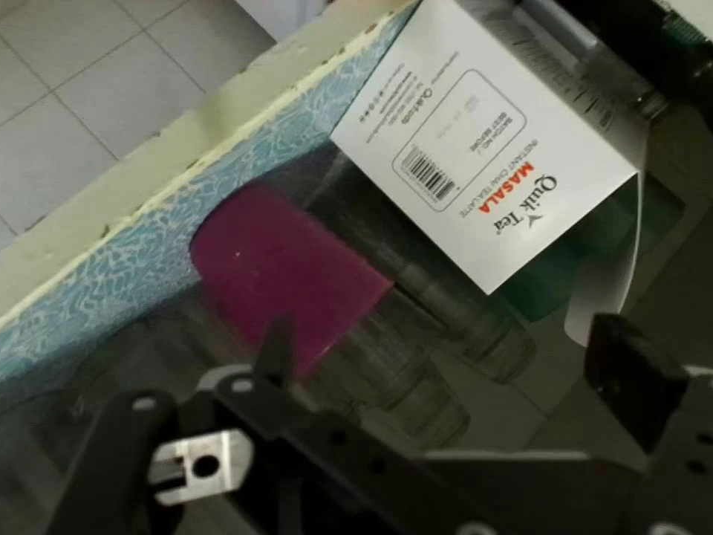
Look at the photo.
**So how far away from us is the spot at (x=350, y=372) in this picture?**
0.41 metres

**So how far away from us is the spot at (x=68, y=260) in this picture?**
0.19 metres

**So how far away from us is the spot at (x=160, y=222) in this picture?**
0.22 metres

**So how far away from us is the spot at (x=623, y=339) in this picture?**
0.14 metres

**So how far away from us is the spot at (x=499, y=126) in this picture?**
0.26 metres

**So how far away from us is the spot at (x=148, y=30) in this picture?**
0.54 metres

